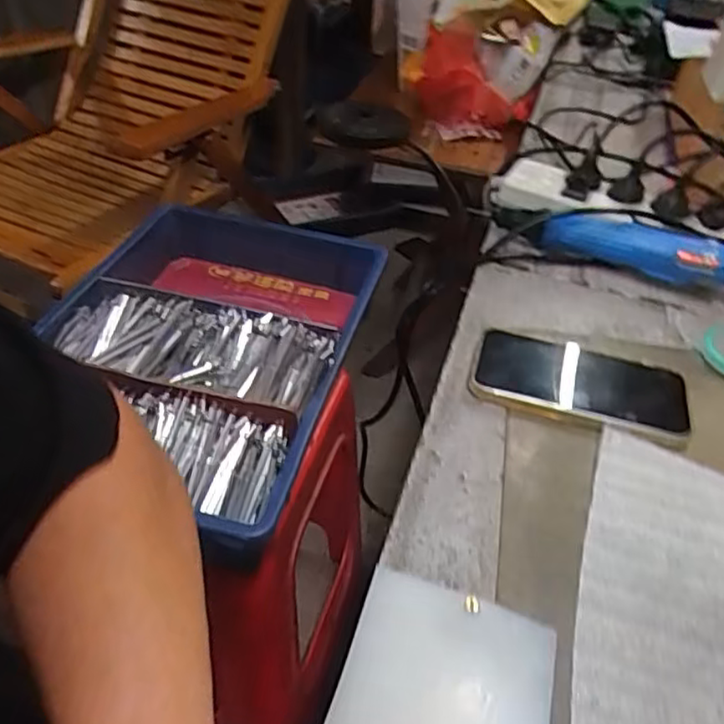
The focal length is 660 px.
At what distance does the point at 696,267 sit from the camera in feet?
1.75

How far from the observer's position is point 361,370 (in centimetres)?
138.1

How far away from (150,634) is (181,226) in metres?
0.63

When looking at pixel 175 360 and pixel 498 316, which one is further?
pixel 175 360

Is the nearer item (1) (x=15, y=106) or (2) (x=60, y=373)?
(2) (x=60, y=373)

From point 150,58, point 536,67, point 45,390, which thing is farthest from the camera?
point 150,58

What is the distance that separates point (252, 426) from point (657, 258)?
362 millimetres

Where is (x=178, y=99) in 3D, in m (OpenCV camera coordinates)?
(-0.352, -0.505, 1.260)

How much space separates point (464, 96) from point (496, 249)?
55.5 centimetres

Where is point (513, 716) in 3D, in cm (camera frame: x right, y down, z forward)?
(6.6, 15.5, 28.7)

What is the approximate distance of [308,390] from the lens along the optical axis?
573 mm

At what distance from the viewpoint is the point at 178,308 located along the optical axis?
0.59m

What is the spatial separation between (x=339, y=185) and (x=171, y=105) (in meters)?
0.56

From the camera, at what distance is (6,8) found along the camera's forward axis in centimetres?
126.6

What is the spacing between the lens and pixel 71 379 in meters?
0.28

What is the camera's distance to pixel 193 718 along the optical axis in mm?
226

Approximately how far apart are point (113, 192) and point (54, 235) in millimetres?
150

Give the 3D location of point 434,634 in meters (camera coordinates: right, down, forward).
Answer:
(0.034, 0.130, 0.312)

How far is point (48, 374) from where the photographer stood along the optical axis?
26.5 centimetres

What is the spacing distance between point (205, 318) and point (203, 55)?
855mm

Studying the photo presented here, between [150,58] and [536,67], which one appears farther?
[150,58]

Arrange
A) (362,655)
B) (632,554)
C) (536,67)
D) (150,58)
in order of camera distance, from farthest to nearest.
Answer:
(150,58) > (536,67) > (632,554) > (362,655)

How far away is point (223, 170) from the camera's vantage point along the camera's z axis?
4.058 ft
